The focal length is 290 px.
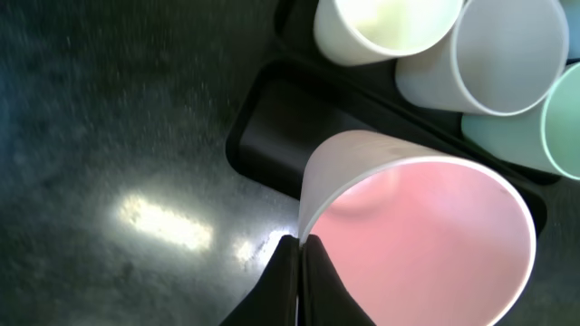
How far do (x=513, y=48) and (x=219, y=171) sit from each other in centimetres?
22.3

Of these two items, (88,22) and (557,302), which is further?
(557,302)

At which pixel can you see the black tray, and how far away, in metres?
[282,127], 0.241 metres

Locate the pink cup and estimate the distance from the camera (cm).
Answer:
[426,236], 13.8 cm

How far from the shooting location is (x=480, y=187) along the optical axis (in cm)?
10.9

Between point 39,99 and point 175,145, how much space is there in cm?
10.0

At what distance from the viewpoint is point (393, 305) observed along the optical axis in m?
0.123

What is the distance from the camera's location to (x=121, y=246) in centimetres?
23.1

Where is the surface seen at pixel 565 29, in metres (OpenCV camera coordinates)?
(0.162, -0.077, 0.168)

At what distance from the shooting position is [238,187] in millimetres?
241

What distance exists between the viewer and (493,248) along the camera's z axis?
108 mm

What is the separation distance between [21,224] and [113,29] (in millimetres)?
161

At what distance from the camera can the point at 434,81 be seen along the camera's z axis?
19.1 cm

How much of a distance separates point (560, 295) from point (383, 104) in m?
0.280

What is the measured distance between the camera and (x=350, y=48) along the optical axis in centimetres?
17.9

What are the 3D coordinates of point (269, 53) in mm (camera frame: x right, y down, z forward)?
(-11, -87, 233)

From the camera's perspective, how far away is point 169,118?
0.227 meters

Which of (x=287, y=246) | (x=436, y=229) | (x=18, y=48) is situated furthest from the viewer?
(x=18, y=48)

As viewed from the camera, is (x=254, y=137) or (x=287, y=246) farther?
(x=254, y=137)
